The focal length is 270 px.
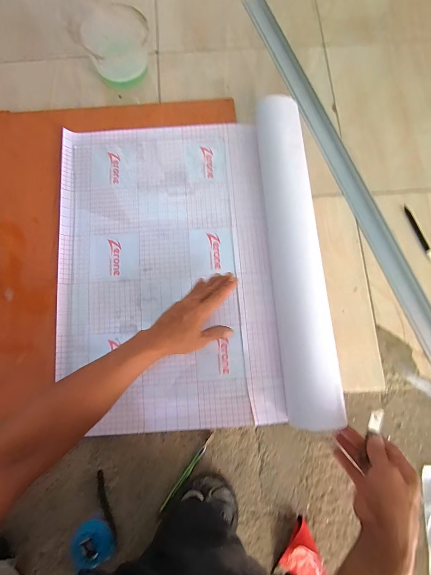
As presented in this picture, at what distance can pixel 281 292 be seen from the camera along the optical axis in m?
0.507

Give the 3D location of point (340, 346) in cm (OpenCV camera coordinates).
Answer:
(24.2, 11.6, 53.5)

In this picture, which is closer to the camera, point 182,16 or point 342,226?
point 342,226

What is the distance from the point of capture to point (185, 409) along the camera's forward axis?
472mm

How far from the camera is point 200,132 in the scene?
612 millimetres

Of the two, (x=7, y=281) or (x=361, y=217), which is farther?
(x=361, y=217)

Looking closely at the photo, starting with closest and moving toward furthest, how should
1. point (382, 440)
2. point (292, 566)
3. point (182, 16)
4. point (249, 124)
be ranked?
point (382, 440) → point (292, 566) → point (249, 124) → point (182, 16)

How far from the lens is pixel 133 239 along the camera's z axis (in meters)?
0.546

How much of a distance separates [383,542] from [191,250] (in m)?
0.503

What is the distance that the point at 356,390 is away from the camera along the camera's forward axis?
50.6cm

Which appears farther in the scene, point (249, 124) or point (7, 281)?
point (249, 124)

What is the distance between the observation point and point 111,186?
572 mm

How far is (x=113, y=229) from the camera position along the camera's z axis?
548 mm

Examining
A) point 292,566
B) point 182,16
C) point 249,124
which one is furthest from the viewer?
point 182,16

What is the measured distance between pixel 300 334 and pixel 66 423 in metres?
0.372

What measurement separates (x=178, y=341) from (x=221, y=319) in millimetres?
119

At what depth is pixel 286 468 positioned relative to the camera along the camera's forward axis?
0.483 metres

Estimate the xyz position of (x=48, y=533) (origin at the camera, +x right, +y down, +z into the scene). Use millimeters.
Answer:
(-294, 432, 438)

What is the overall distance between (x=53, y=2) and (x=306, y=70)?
2.890 feet

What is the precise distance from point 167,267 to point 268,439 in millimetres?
376

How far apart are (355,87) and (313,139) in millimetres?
185

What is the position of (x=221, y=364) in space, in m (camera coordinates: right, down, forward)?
(0.010, 0.143, 0.491)

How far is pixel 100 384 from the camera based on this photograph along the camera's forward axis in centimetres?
33.9
